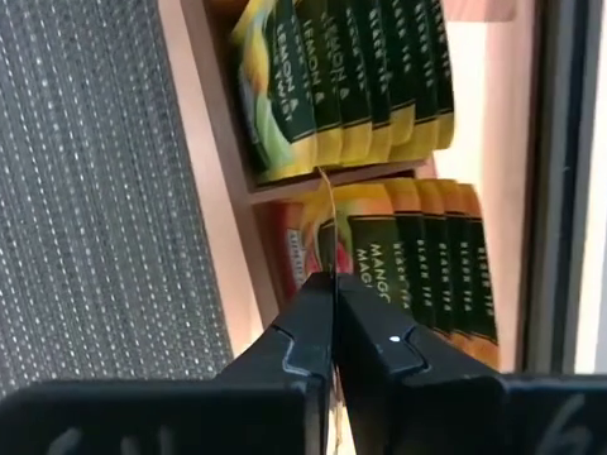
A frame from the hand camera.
> Depth difference? the surface at (211, 41) vs. the surface at (377, 145). Give it in meters. Format: JSON
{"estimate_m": 0.027}
> Which of the surface at (254, 186) and the surface at (417, 180) is at the front, depth-wise? Format: JSON
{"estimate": "surface at (417, 180)"}
> Tell me the distance between the camera and the surface at (430, 314). Give it in meters. Format: JSON
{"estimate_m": 0.141}
